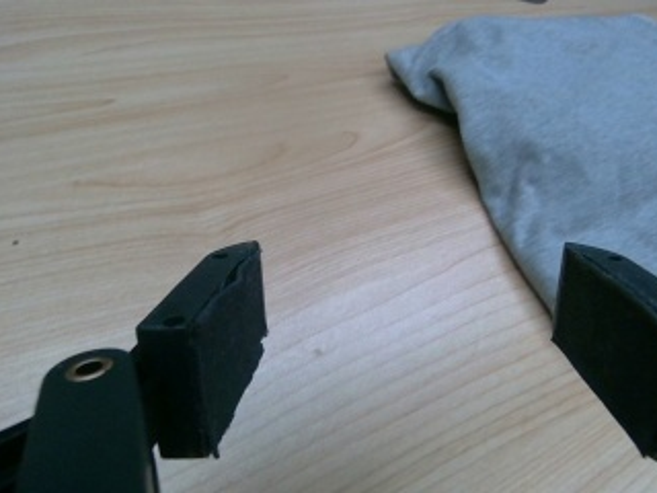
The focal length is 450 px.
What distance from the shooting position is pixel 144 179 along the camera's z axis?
0.213 meters

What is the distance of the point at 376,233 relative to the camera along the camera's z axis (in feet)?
0.683

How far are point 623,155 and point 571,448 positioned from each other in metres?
0.149

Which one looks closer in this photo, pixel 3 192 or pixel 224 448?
pixel 224 448

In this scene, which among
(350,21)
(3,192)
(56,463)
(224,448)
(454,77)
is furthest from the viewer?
(350,21)

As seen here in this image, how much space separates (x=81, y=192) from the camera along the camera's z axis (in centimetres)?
20.4

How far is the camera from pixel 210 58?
27.9 centimetres

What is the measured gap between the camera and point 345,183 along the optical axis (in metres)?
0.225

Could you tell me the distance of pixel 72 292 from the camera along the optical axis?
0.175 metres

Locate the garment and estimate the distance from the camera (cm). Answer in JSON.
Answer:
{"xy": [608, 144], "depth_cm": 21.5}

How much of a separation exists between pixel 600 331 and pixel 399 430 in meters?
0.094

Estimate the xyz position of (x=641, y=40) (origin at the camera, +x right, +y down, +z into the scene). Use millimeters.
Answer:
(216, -143, 288)

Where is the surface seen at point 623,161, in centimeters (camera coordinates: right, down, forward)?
(15.1, -4.4, 21.5)

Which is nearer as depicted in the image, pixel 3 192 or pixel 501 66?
pixel 3 192

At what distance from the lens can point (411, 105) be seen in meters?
0.273

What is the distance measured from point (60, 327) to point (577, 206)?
22.6cm

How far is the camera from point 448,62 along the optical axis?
250 mm

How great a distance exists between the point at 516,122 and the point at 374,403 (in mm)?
155
